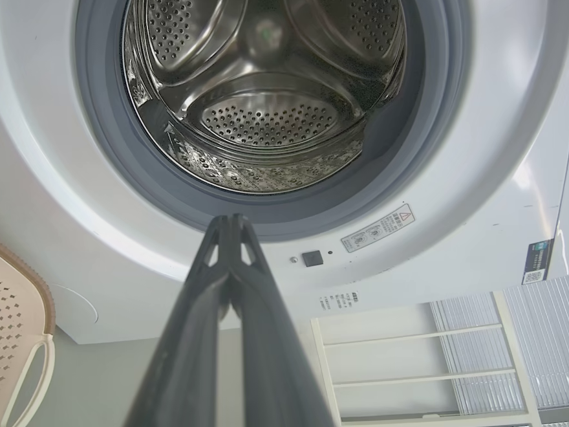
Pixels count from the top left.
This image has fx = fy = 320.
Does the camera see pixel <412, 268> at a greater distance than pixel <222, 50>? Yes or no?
no
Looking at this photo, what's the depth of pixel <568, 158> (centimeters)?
30.5 cm or so.
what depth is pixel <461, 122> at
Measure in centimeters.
30.1 cm or so.
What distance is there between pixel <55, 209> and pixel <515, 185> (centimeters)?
Best guess: 47.5 cm.
